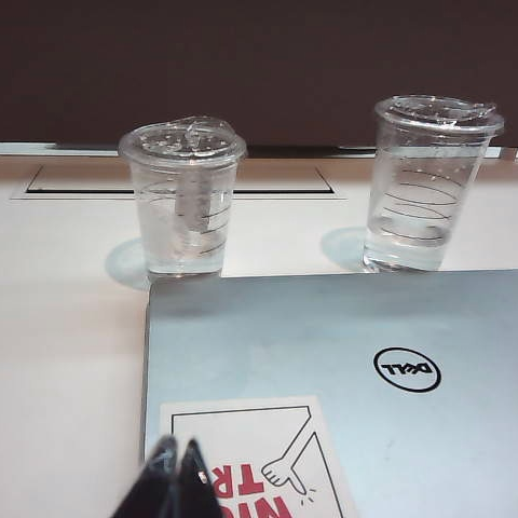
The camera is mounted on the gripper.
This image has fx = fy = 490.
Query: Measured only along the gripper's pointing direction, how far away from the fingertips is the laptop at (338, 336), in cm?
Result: Approximately 20.8cm.
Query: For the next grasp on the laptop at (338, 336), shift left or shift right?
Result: Right.
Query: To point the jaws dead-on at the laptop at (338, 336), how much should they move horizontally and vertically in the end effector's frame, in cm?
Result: 8.4cm to the right; 13.2cm down.
